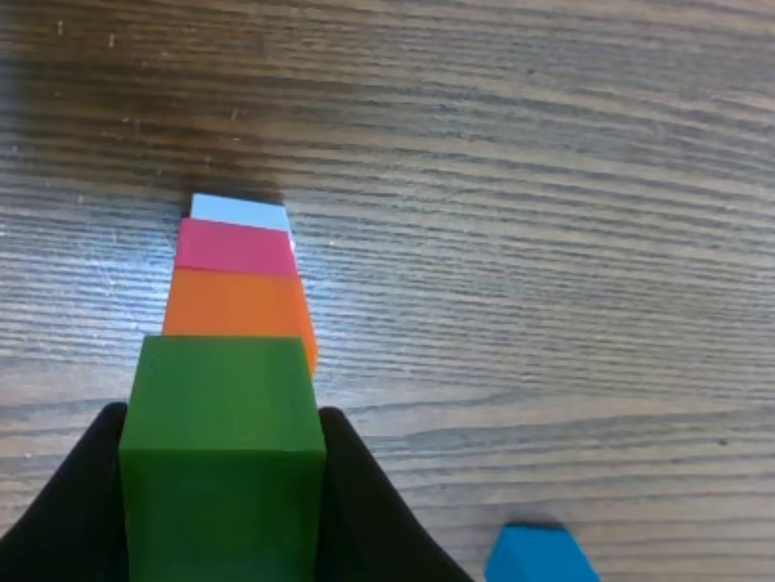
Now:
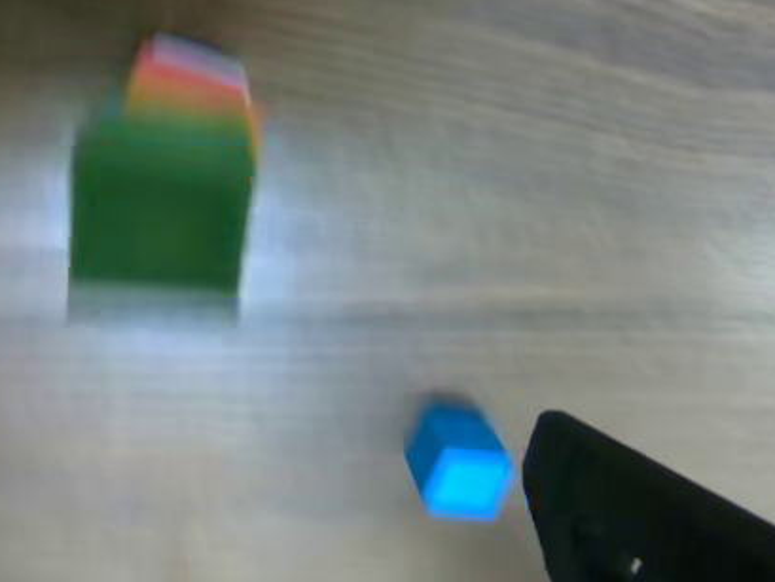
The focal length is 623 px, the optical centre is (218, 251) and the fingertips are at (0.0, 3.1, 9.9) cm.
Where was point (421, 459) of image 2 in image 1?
out of view
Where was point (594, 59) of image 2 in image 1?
[666, 173]
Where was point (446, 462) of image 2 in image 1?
out of view
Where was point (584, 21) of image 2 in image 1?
[653, 136]
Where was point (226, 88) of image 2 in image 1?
[272, 242]
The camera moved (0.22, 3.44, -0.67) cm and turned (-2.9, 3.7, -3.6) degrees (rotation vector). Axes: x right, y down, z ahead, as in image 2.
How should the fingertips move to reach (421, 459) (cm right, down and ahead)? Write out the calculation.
In image 1: out of view, so can't triangulate
Depth by eye ≈ 23.2 cm
Right of the camera = (x - centre x) · depth / focal length = (421 - 218) · 23.2 / 623 = 7.6 cm
Down from the camera = (y - centre y) · depth / focal length = (459 - 251) · 23.2 / 623 = 7.7 cm
From the fingertips = (right, down, depth) - fingertips = (7.6, 7.7, 23.2) - (0.0, 3.1, 9.9) = (7.6, 4.6, 13.3) cm
If I closed now, would that point be between the fingertips? no
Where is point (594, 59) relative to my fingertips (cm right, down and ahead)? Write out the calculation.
In image 1: (666, 173)
Lens distortion: small
Without the rotation = (666, 173) rotated by (2.9, -3.7, 3.6) degrees = (615, 171)
Disparity in y = 171 - 59 = 112 px
Pixels from centre = 171 - 251 = -80 px
Depth = (focal length · move down - pixels from centre · move ahead) / disparity = (623 · 3.44 - (-80) · (-0.67)) / 112 = (2143.12 - 53.6) / 112 = 2089.52 / 112 = 18.7 cm
Right of the camera = (x - centre x) · depth / focal length = (594 - 218) · 18.7 / 623 = 11.3 cm
Down from the camera = (y - centre y) · depth / focal length = (59 - 251) · 18.7 / 623 = -5.8 cm
From the fingertips = (right, down, depth) - fingertips = (11.3, -5.8, 18.7) - (0.0, 3.1, 9.9) = (11.3, -8.9, 8.8) cm
If I closed now, would that point be between the fingertips? no
